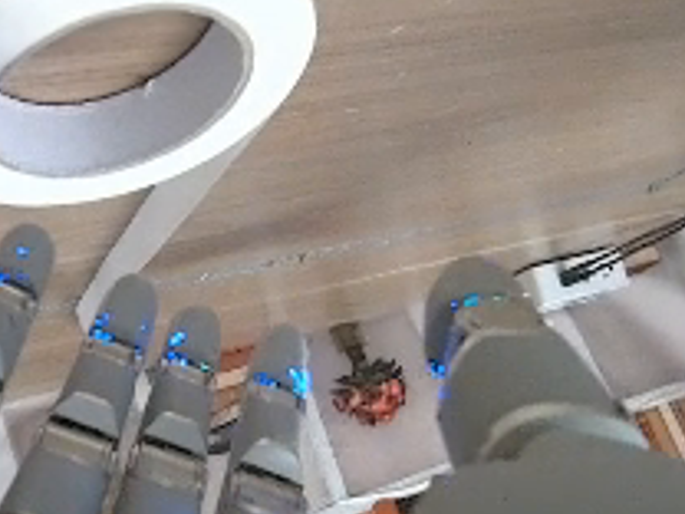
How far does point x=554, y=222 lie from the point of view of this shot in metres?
I'd estimate 0.728 m.
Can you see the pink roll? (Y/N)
N
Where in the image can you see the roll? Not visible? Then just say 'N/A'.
x=103, y=8
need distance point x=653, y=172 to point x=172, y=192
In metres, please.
Roughly 0.471 m.
